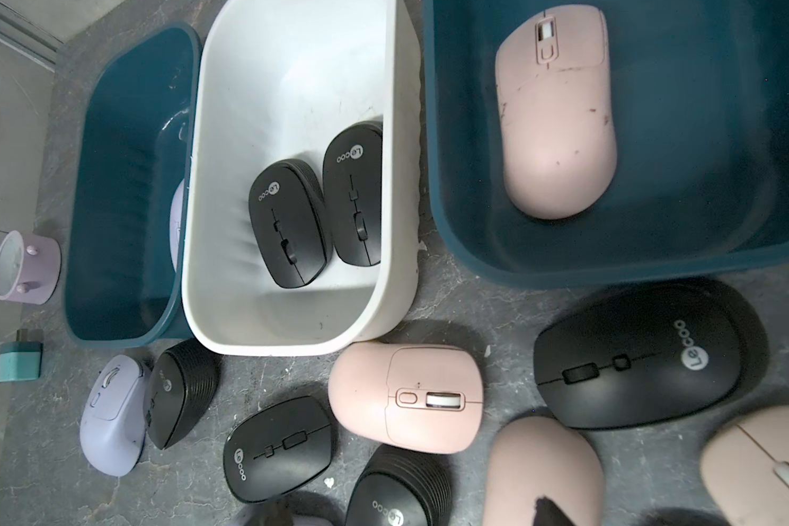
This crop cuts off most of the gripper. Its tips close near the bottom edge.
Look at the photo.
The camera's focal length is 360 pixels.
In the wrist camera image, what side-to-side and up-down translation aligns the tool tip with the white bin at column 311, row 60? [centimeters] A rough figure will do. 9 cm left / 13 cm up
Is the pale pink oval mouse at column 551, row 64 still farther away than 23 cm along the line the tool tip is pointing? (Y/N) N
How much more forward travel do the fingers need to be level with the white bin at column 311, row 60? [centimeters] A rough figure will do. Around 28 cm
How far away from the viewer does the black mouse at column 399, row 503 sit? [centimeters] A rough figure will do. Around 20 cm
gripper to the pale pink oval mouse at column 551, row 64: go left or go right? Right
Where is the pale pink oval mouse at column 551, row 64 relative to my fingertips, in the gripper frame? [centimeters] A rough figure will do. 7 cm right / 11 cm up / 16 cm forward
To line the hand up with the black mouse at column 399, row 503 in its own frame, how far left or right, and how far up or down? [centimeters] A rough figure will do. 1 cm left / 9 cm down
